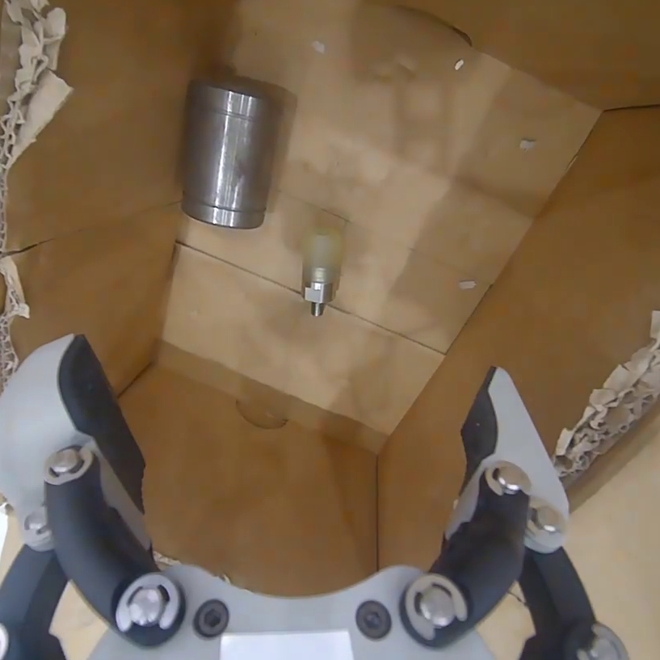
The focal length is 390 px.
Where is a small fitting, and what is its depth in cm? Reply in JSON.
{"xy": [321, 263], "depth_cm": 25.9}
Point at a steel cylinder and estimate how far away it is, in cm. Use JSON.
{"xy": [231, 153], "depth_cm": 20.6}
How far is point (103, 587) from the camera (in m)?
0.064
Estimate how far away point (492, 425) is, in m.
0.101
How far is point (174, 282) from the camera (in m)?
0.302
